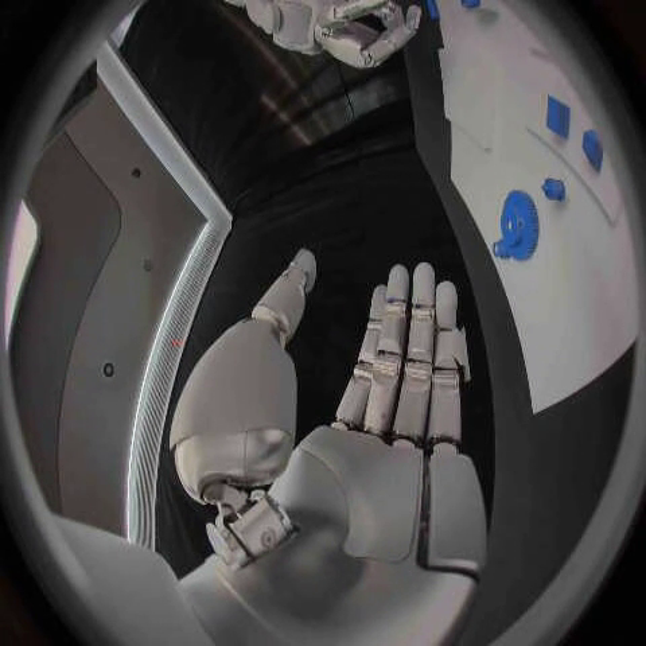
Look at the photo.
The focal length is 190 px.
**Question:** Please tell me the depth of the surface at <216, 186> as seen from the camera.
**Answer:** 141 centimeters

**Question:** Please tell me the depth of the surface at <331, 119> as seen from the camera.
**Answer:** 92 centimeters

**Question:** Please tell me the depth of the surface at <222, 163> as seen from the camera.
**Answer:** 124 centimeters

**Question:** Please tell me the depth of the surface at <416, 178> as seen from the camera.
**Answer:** 79 centimeters

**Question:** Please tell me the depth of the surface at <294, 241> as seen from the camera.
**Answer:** 100 centimeters

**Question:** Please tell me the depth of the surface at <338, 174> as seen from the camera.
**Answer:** 107 centimeters

